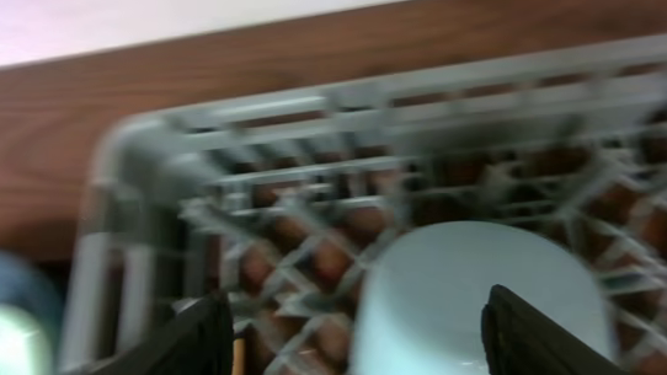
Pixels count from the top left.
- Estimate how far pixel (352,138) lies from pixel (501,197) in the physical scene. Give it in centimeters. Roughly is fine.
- Approximately 11 cm.
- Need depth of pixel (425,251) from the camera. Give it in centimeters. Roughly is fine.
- Approximately 19 cm.
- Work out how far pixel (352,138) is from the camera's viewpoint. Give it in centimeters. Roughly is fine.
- Approximately 26 cm.
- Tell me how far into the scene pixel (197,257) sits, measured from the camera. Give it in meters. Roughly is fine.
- Approximately 0.29 m.
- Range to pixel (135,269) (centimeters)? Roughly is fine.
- Approximately 24 cm.
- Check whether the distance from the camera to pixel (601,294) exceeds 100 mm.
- Yep.
